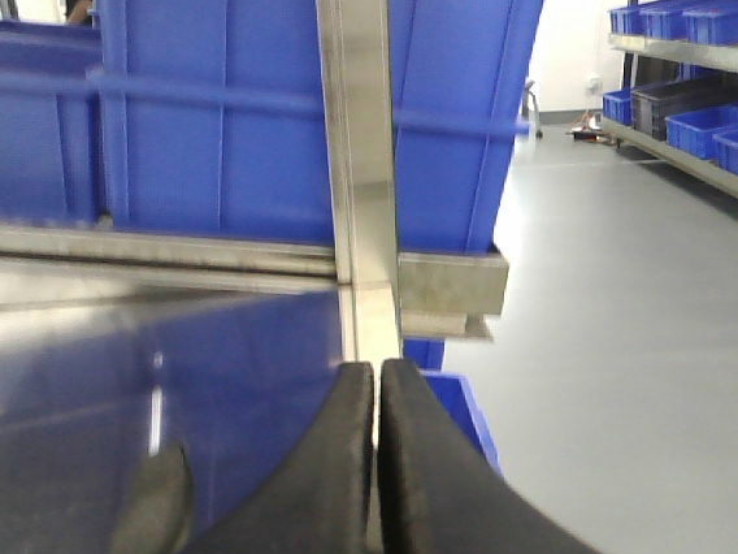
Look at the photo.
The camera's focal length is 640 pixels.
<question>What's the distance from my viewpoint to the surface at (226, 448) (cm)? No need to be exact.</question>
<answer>43 cm, roughly.</answer>
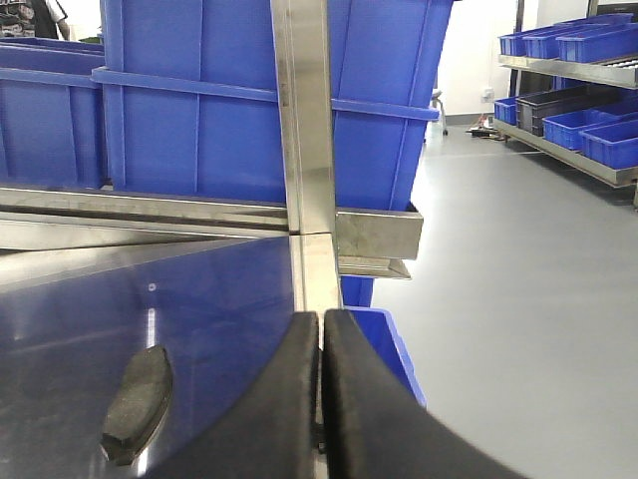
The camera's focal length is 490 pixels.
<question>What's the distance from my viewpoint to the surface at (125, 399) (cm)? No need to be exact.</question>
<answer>34 cm, roughly.</answer>
